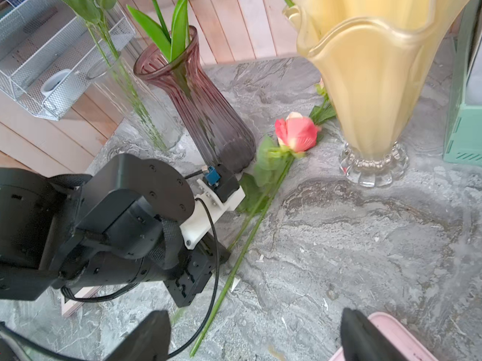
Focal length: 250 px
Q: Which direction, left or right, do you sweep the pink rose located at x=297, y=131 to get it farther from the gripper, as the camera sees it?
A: right
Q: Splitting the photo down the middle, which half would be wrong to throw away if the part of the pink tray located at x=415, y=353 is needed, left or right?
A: right
